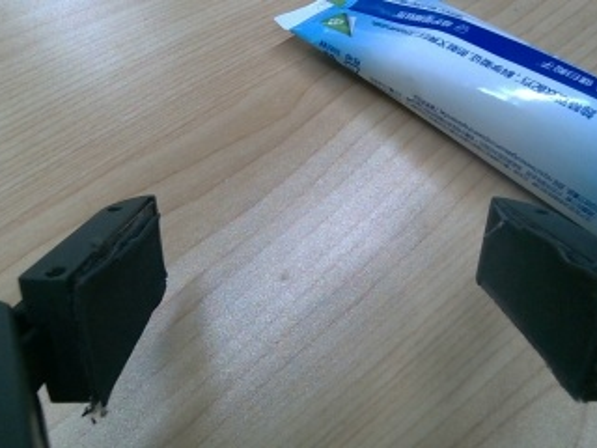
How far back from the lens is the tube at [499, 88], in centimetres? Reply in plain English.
The estimated depth of the tube at [499, 88] from the camera is 12.3 centimetres.

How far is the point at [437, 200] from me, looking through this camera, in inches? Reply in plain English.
Looking through the camera, the point at [437, 200] is about 5.3 inches away.

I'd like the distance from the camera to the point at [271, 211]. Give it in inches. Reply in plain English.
Along the camera's viewing axis, the point at [271, 211] is 5.2 inches out.

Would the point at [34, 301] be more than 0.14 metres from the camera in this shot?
No.

